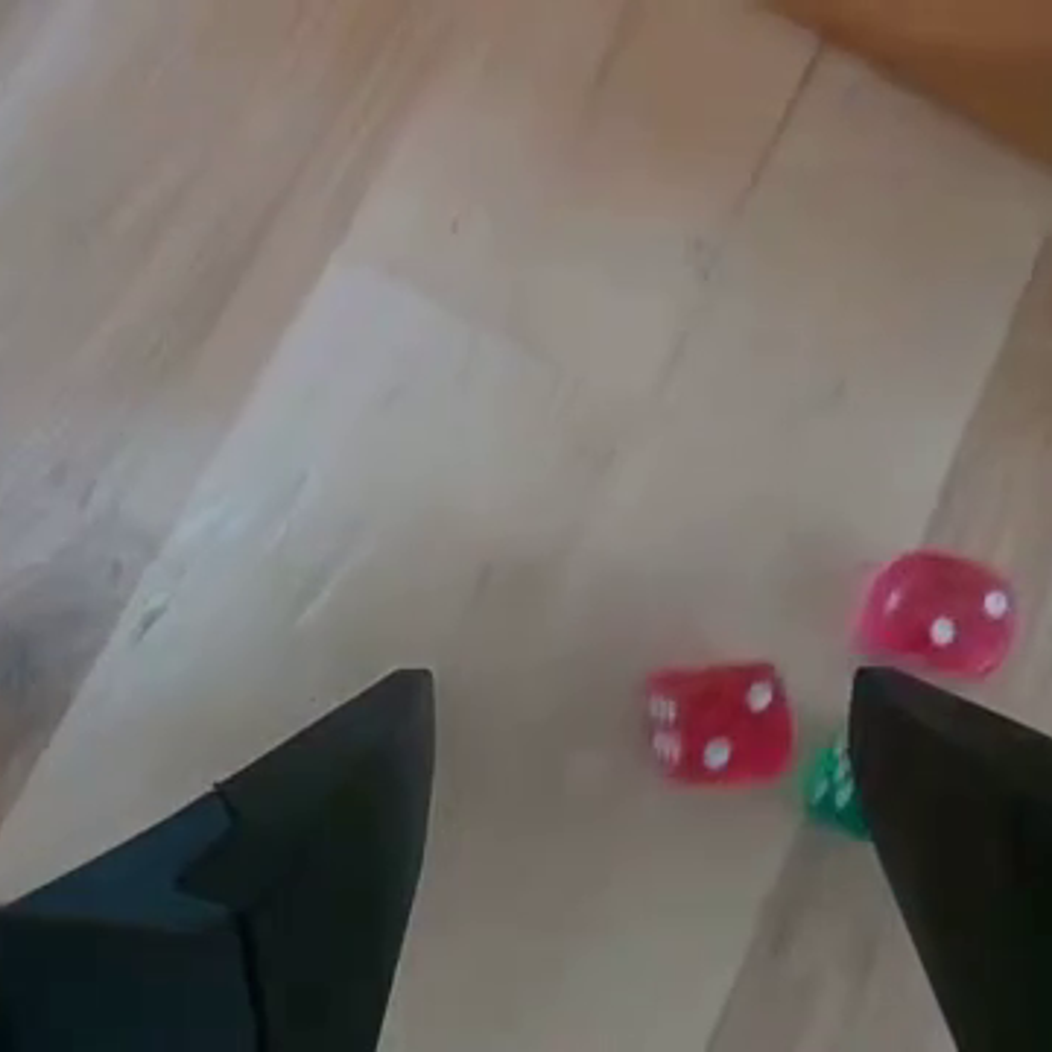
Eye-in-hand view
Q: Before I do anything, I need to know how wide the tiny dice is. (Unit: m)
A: About 0.017 m.
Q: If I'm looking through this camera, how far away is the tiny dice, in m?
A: About 0.111 m.
